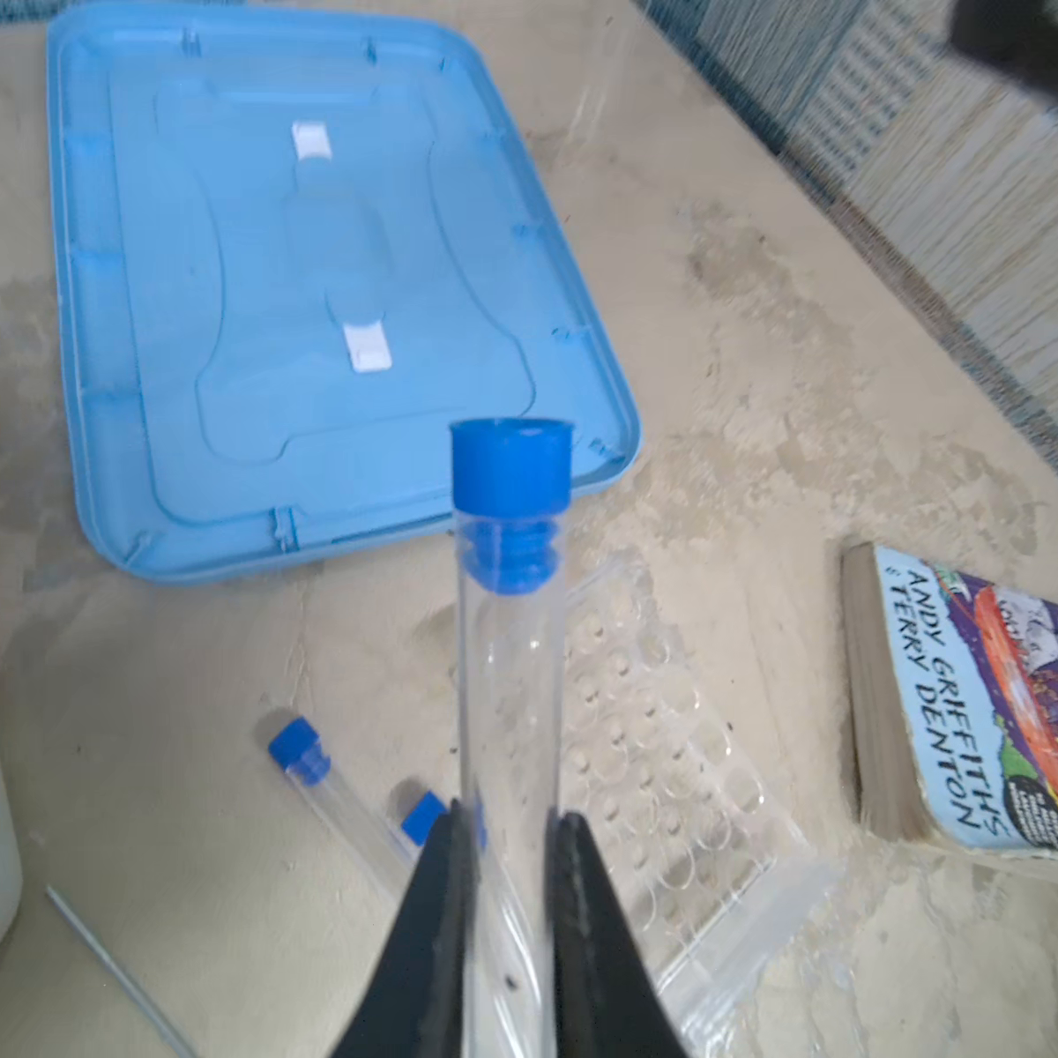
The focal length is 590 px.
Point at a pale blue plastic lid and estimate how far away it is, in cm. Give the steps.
Location: (307, 226)
Edge pixels: (59, 302), (567, 245)
Span in pixels = √((567 − 59)² + (302 − 245)²) = 511 px
Real span ≈ 25.3 cm
Distance = focal length × real span ÷ span in pixels = 590 × 25.3 ÷ 511 = 29.2 cm
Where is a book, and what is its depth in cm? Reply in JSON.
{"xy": [1047, 751], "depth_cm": 26.4}
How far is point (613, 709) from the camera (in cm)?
25.2
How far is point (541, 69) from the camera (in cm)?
43.8
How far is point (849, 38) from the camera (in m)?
0.45
